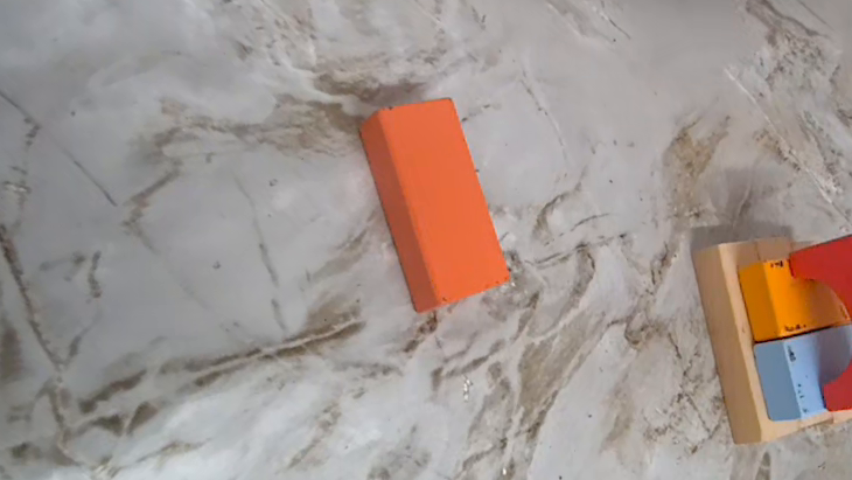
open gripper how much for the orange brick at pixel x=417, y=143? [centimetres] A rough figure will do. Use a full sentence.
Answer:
From the image, the width of the orange brick at pixel x=417, y=143 is estimated at 3 cm.
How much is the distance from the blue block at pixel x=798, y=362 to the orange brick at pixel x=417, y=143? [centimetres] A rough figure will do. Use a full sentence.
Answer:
The straight-line distance between the blue block at pixel x=798, y=362 and the orange brick at pixel x=417, y=143 is 17 cm.
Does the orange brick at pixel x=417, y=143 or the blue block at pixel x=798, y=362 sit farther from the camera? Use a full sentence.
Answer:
As for the orange brick at pixel x=417, y=143 and the blue block at pixel x=798, y=362, the farther away is the blue block.
